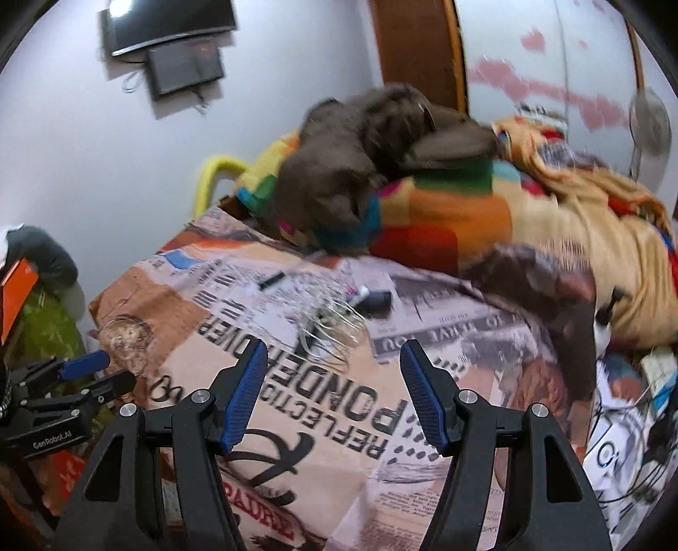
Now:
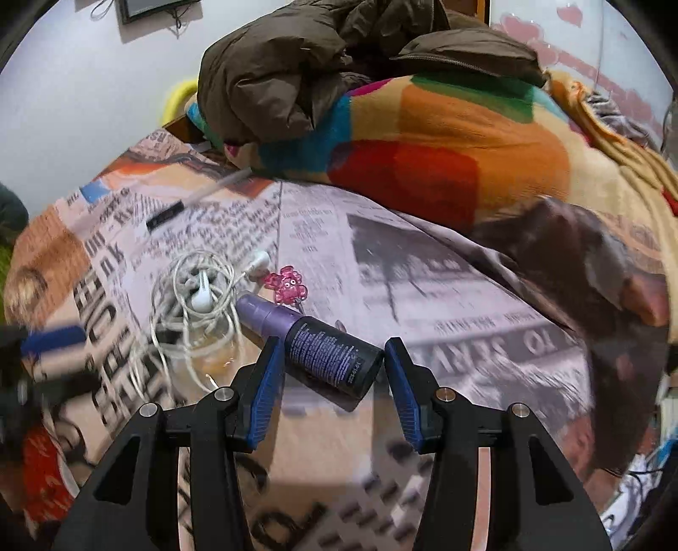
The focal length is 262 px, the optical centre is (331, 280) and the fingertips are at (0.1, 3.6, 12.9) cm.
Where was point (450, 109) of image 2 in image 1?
[438, 200]
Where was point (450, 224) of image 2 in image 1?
[444, 270]
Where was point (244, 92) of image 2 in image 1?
[320, 203]
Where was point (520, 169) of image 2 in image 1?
[481, 230]
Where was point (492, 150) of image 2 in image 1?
[464, 222]
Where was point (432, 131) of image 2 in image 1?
[428, 216]
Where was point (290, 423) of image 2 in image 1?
[383, 367]
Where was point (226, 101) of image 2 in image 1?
[306, 207]
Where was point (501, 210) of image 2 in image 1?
[472, 258]
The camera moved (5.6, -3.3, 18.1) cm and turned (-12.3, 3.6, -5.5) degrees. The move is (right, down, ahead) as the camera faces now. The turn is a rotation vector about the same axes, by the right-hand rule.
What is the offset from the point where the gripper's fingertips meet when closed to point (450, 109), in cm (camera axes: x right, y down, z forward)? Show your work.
In image 1: (438, 200)
Lens distortion: too large to triangulate
Estimated depth ≈ 20.2 cm
Right of the camera ≈ 12.0 cm
Down from the camera ≈ -17.3 cm
Offset = (right, down, depth) − fingertips = (12.0, -17.3, 20.2) − (0.1, 3.6, 12.9) = (11.9, -20.9, 7.3) cm
Would closing now pinch that exact spot? no
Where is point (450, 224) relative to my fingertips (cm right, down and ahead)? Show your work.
In image 1: (444, 270)
Lens distortion: too large to triangulate
Estimated depth ≈ 23.0 cm
Right of the camera ≈ 11.6 cm
Down from the camera ≈ -5.5 cm
Offset = (right, down, depth) − fingertips = (11.6, -5.5, 23.0) − (0.1, 3.6, 12.9) = (11.5, -9.1, 10.1) cm
Would closing now pinch that exact spot? no
